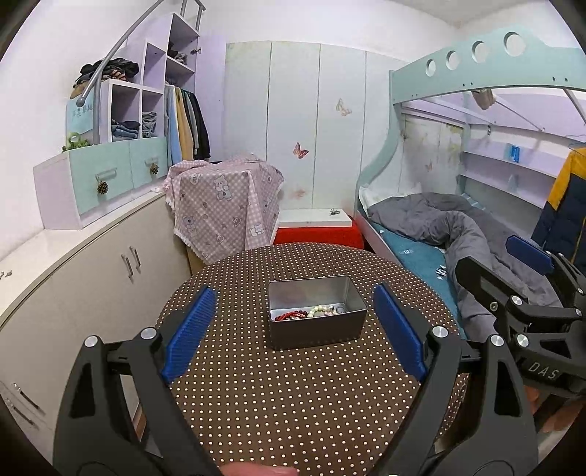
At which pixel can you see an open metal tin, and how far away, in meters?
(317, 331), 0.297 meters

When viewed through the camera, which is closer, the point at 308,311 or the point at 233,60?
the point at 308,311

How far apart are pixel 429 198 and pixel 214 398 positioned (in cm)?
180.8

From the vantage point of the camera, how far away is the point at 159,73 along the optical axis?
0.930m

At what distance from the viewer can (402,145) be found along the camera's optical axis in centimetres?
173.6

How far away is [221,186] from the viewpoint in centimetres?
109.9

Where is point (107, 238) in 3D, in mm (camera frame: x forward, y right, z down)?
(597, -661, 41)

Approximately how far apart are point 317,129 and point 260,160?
52.5 centimetres

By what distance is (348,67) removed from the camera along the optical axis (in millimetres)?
1481

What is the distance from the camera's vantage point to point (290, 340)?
29.8 centimetres

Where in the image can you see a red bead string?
[289,315]

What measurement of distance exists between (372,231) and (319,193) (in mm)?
579

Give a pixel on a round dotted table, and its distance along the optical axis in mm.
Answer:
(293, 403), 222 mm

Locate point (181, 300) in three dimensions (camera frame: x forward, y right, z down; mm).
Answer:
(396, -225, 146)

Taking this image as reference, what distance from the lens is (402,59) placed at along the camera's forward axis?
142.9 cm

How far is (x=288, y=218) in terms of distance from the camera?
1699 millimetres

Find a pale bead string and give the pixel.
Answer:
(323, 309)

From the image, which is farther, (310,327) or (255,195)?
(255,195)

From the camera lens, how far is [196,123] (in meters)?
1.357

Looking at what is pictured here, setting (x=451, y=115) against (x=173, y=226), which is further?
(x=451, y=115)

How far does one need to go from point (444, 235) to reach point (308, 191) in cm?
112.3
